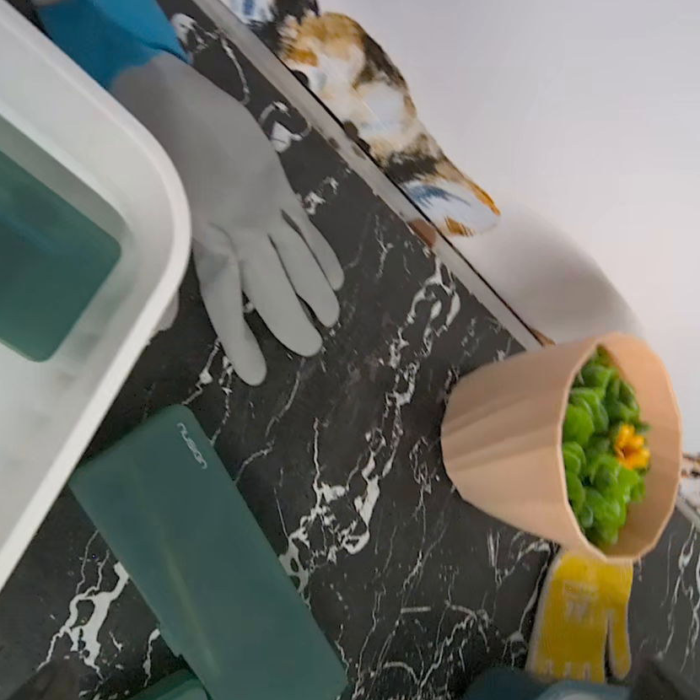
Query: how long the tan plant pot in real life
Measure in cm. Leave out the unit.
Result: 16.3
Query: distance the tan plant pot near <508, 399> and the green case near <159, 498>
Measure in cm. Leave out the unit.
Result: 21.9
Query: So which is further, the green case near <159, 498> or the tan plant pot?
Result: tan plant pot
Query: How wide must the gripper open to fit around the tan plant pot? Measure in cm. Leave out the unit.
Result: 11.6
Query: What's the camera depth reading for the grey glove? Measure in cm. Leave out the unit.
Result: 33.1
